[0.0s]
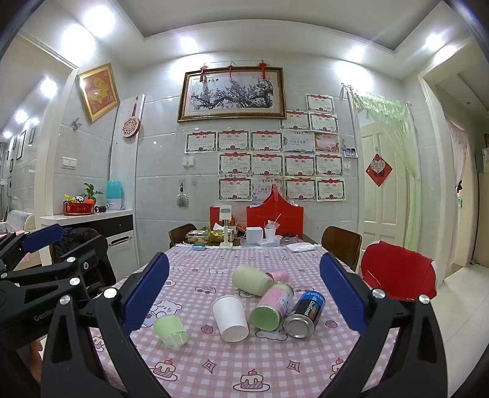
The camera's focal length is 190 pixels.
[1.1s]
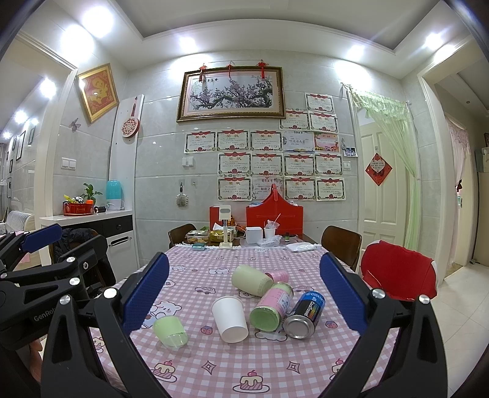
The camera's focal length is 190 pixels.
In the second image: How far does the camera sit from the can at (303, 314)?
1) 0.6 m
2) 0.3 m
2
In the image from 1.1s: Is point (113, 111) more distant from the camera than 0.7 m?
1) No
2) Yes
2
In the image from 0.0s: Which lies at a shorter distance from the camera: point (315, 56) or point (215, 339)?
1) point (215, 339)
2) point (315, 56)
1
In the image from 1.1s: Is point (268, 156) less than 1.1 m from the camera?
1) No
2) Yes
1
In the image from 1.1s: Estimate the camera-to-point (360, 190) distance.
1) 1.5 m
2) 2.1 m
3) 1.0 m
1
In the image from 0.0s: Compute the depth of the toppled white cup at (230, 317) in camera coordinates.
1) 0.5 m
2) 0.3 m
2
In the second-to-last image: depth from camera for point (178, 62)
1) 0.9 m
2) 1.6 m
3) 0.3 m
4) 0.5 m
2
